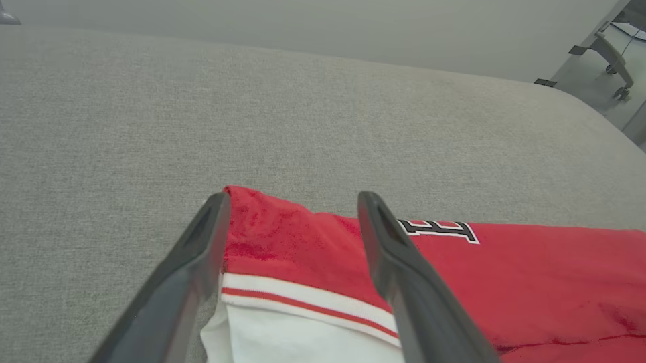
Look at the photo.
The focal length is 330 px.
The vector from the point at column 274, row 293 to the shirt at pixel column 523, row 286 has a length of 0.205 meters.
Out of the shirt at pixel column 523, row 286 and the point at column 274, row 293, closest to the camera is the point at column 274, row 293.
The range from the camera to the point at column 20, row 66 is 0.272 meters.
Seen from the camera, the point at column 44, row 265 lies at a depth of 0.176 meters.
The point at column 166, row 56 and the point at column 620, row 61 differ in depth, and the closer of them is the point at column 166, row 56.
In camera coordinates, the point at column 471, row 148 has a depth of 0.385 meters.
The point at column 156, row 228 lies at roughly 0.211 meters from the camera.
